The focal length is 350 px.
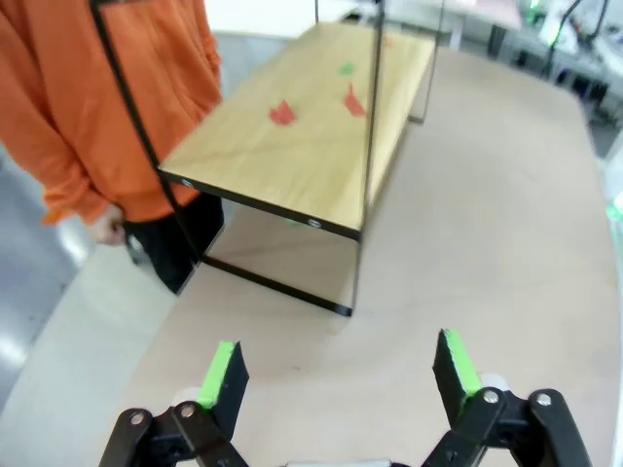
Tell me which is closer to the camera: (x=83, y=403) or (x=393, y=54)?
(x=393, y=54)

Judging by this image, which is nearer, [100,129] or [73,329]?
[100,129]

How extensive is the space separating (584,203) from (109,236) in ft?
2.889

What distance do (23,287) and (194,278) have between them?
171.7cm

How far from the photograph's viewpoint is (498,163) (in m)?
0.543

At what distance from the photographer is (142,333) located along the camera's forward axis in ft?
4.349

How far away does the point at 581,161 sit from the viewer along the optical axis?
55.8 centimetres

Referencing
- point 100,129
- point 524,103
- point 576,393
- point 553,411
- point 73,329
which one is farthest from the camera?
point 73,329

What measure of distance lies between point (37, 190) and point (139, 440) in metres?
2.461

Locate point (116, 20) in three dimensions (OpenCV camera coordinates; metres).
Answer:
(-0.296, -0.337, 0.373)

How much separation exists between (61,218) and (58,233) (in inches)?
3.27

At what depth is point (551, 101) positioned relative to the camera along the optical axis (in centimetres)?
67.9

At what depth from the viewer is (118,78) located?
0.225 metres

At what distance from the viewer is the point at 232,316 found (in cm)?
40.0

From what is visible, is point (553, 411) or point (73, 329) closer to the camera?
point (553, 411)

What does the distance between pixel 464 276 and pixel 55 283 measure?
181.2cm

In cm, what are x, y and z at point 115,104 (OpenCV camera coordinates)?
(-31.0, -22.3, 44.1)

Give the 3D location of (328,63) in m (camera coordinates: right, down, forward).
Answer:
(0.013, -0.246, 0.416)

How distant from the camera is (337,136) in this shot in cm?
33.0

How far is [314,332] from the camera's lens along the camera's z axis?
1.274ft

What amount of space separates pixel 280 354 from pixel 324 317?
66 millimetres

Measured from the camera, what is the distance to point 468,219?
18.73 inches

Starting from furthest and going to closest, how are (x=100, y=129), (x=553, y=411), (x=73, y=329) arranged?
(x=73, y=329) > (x=100, y=129) > (x=553, y=411)
